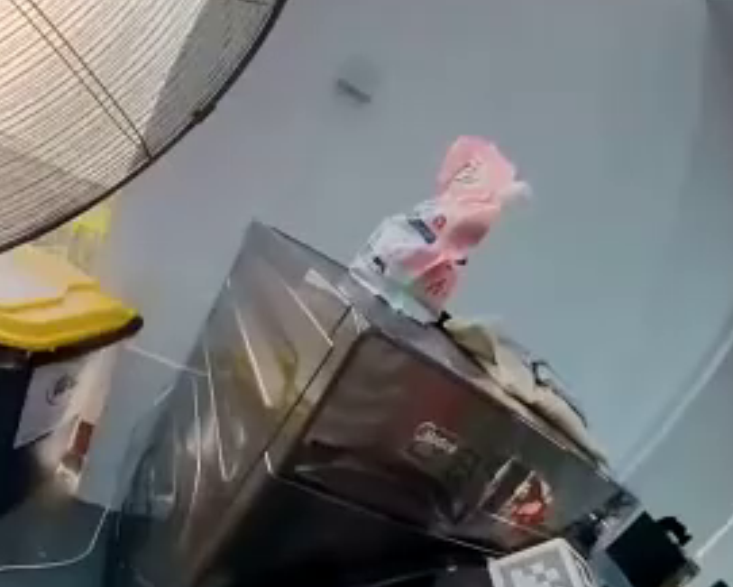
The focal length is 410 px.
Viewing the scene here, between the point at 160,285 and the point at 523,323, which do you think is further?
the point at 523,323

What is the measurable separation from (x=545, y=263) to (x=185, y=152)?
1.02 m

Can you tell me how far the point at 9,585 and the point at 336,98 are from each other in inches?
50.29

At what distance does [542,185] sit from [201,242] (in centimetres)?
91.7

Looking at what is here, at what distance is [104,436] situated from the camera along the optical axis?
0.77 meters

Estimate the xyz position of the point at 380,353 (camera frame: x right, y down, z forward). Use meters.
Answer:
(0.010, 0.039, 0.281)

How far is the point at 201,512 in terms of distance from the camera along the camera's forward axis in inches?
13.25

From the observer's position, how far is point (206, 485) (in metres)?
0.35

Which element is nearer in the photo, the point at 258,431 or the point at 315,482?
the point at 315,482

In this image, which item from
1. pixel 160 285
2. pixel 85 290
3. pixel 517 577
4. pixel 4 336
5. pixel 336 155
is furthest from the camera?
pixel 336 155

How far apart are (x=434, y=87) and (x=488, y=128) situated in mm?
173

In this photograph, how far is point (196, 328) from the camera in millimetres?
929

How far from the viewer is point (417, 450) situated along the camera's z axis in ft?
1.04

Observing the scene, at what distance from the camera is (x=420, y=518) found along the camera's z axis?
34.3cm

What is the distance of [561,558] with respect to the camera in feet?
0.91

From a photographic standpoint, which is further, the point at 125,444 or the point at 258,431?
the point at 125,444

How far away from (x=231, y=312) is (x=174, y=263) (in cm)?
39.1

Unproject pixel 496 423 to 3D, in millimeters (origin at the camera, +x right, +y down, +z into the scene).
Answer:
(111, 100, 340)

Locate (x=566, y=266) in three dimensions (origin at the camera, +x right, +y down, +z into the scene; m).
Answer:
(0.612, -0.103, 1.333)

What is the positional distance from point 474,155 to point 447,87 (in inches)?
22.56

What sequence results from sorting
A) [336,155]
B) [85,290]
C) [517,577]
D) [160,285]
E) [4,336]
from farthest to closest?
[336,155], [160,285], [85,290], [4,336], [517,577]

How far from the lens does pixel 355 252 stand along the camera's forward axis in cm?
105.5

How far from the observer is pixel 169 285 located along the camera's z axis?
35.02 inches
